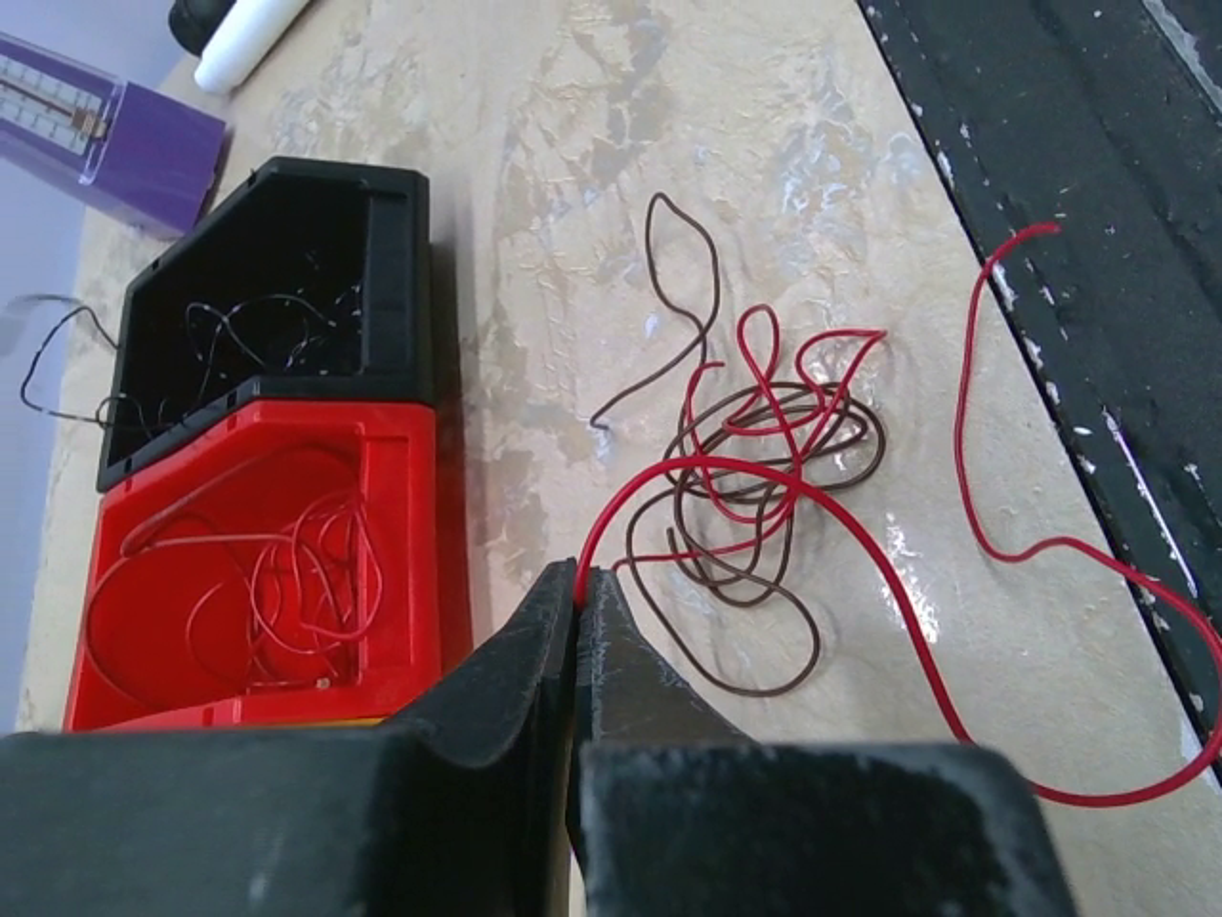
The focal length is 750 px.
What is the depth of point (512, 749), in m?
0.065
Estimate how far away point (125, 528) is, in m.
0.346
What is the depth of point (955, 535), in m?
0.202
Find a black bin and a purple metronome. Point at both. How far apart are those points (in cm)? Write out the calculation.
Black bin: at (294, 295), depth ≈ 39.9 cm
Purple metronome: at (117, 144), depth ≈ 50.9 cm
Gap across the image ≈ 21.7 cm
Depth gap = 50.9 - 39.9 = 11.0 cm
Total distance = sqrt(gap across the image^2 + depth gap^2) = sqrt(21.7^2 + 11.0^2) = 24.3 cm
